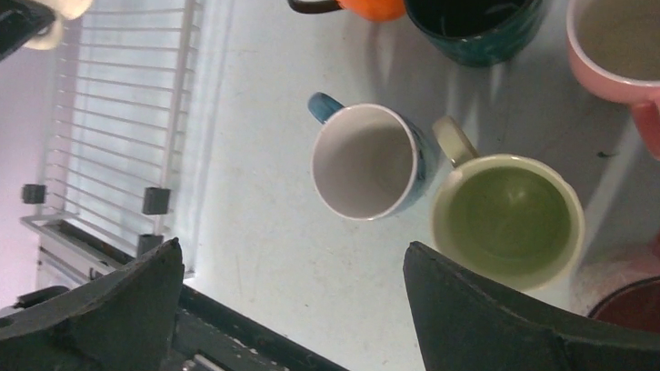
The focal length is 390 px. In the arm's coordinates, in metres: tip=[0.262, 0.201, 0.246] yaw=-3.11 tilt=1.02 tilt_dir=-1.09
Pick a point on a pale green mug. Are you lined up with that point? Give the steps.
Pale green mug: pixel (509, 220)
Where the gripper would land, going straight down: (449, 219)
Gap right in the picture ≈ 0.047 m
Gap up in the picture ≈ 0.002 m
Picture right, in the arm's axes = (cos(yaw), sin(yaw)) = (cos(-3.11), sin(-3.11)) = (-1.000, -0.032)
Picture up, in the arm's axes = (-sin(yaw), cos(yaw)) = (0.032, -1.000)
Move = gap right · picture right + gap up · picture up = 0.047 · (-1.000, -0.032) + 0.002 · (0.032, -1.000) = (-0.047, -0.004) m
Target = tip + move = (0.262, 0.201) + (-0.047, -0.004) = (0.215, 0.197) m
Length of the move = √((-0.047)² + (-0.004)²) = 0.047 m
Lined up (within 0.02 m)? 0.047 ≥ 0.02, so no
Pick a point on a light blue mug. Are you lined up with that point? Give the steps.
Light blue mug: pixel (375, 157)
Where the gripper would land, going straight down: (449, 219)
Gap right in the picture ≈ -0.059 m
Gap up in the picture ≈ 0.055 m
Picture right, in the arm's axes = (cos(yaw), sin(yaw)) = (cos(-3.11), sin(-3.11)) = (-1.000, -0.032)
Picture up, in the arm's axes = (-sin(yaw), cos(yaw)) = (0.032, -1.000)
Move = gap right · picture right + gap up · picture up = -0.059 · (-1.000, -0.032) + 0.055 · (0.032, -1.000) = (0.061, -0.053) m
Target = tip + move = (0.262, 0.201) + (0.061, -0.053) = (0.323, 0.148) m
Length of the move = √(0.061² + (-0.053)²) = 0.081 m
Lined up (within 0.02 m)? 0.081 ≥ 0.02, so no
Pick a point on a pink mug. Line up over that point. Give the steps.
Pink mug: pixel (621, 15)
Where the gripper would land, going straight down: (449, 219)
Gap right in the picture ≈ 0.115 m
Gap up in the picture ≈ 0.144 m
Picture right, in the arm's axes = (cos(yaw), sin(yaw)) = (cos(-3.11), sin(-3.11)) = (-1.000, -0.032)
Picture up, in the arm's axes = (-sin(yaw), cos(yaw)) = (0.032, -1.000)
Move = gap right · picture right + gap up · picture up = 0.115 · (-1.000, -0.032) + 0.144 · (0.032, -1.000) = (-0.110, -0.148) m
Target = tip + move = (0.262, 0.201) + (-0.110, -0.148) = (0.152, 0.053) m
Length of the move = √((-0.110)² + (-0.148)²) = 0.184 m
Lined up before moving (within 0.02 m)? 0.184 ≥ 0.02, so no
